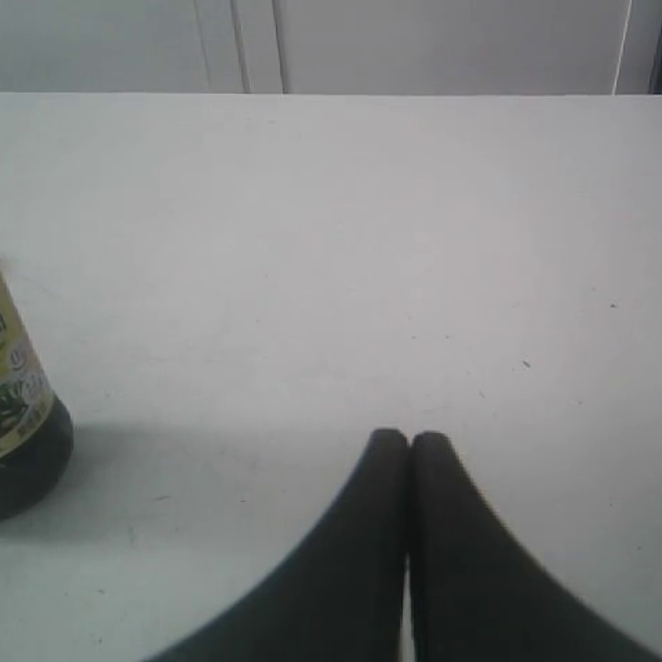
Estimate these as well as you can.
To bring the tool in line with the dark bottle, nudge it left.
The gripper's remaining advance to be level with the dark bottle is 0.142 metres.
